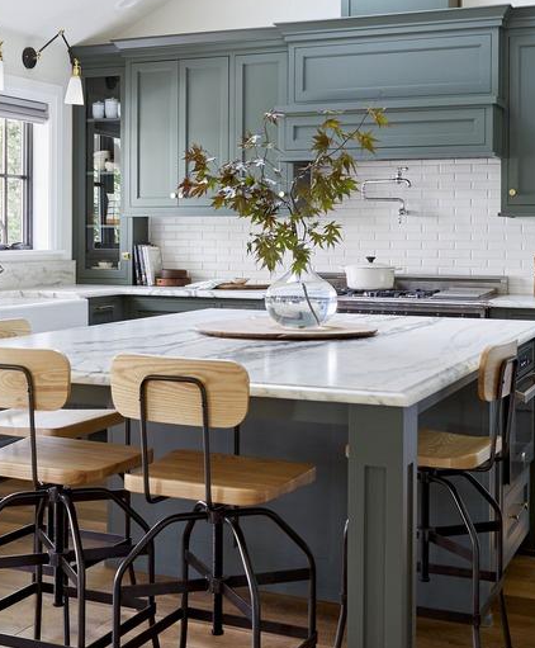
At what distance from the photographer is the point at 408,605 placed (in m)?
2.53

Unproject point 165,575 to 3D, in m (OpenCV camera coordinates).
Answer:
(-0.37, 0.91, 3.91)

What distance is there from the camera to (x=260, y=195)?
11.6 feet

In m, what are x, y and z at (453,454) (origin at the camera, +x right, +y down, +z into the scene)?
(0.54, 0.38, 3.21)

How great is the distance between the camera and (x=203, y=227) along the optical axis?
7.29 metres

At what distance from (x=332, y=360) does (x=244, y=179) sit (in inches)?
31.1

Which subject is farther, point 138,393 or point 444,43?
point 444,43

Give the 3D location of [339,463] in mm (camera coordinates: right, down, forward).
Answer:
(235, 461, 3587)

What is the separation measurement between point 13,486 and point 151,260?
89.0 inches

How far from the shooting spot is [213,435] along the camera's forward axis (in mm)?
3743

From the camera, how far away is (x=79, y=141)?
724 centimetres

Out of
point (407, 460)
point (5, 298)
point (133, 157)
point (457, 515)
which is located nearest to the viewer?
point (407, 460)

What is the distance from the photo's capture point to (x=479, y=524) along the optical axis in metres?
3.37

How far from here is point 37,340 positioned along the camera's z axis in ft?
11.4

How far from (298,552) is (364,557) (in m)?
1.23

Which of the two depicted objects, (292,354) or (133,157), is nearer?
(292,354)

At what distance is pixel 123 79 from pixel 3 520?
3357mm

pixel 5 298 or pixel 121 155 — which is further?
pixel 121 155

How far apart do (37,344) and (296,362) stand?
864 millimetres

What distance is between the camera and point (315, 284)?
377cm

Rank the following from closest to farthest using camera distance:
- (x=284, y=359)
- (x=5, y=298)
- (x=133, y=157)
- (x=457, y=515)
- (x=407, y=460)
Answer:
(x=407, y=460), (x=284, y=359), (x=457, y=515), (x=5, y=298), (x=133, y=157)

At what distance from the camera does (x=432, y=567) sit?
11.3 feet

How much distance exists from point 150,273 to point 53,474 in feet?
14.1
